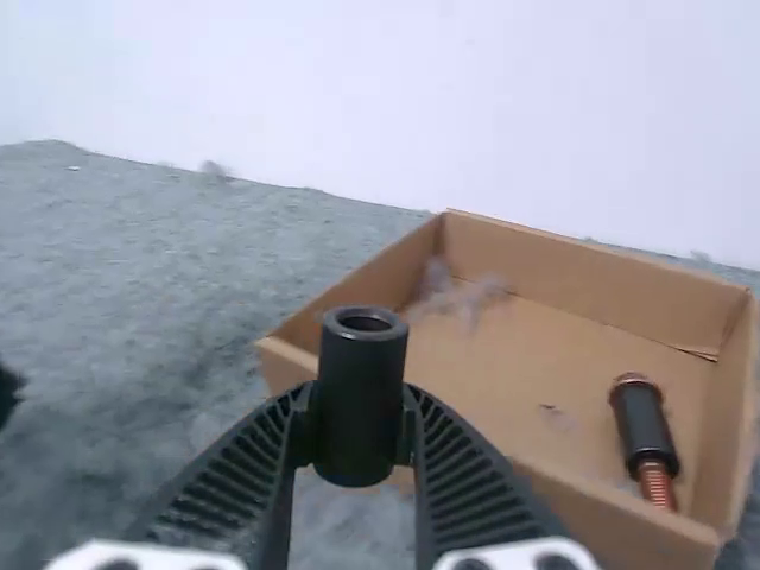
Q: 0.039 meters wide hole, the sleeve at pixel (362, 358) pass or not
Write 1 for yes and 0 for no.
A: 1
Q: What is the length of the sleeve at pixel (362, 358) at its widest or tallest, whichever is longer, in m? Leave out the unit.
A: 0.039
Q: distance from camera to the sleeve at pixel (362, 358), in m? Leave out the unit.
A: 0.108
